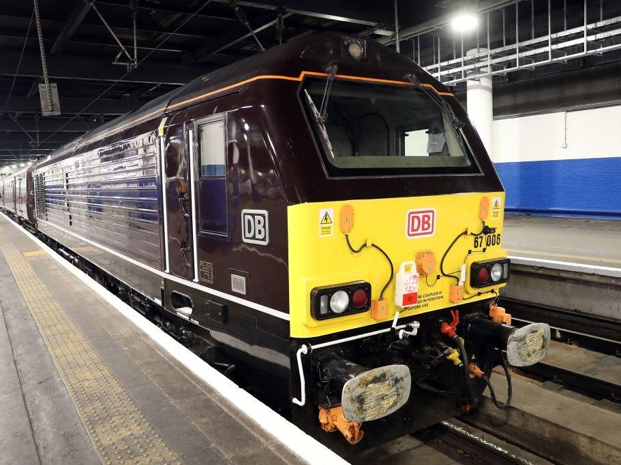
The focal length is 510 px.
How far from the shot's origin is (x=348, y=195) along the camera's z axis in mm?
3210

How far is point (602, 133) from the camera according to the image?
43.2 ft

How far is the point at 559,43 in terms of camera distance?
10895mm

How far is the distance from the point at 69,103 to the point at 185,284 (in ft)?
55.0

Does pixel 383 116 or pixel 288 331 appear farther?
pixel 383 116

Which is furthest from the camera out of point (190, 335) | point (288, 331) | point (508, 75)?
point (508, 75)

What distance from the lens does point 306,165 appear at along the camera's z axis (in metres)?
3.18

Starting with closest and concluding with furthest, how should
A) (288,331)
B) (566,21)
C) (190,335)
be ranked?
(288,331) → (190,335) → (566,21)

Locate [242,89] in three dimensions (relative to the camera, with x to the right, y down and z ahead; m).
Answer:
(-0.47, -0.98, 3.50)

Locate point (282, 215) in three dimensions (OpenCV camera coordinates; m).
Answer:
(-0.17, -0.10, 3.13)

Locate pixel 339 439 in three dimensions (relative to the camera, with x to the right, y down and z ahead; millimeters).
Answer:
(191, 1382, 3396)

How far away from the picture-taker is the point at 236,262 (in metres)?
3.60

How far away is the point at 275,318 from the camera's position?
10.8 feet

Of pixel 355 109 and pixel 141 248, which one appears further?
pixel 141 248

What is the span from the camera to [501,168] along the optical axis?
1593cm

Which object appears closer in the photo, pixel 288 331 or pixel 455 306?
pixel 288 331

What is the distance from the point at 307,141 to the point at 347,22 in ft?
31.2

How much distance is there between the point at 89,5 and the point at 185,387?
8184 mm

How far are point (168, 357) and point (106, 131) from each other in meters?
4.11

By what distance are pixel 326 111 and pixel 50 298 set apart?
4.44 metres

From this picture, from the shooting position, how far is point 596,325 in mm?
6867

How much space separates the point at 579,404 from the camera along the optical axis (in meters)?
4.86

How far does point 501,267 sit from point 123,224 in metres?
4.21
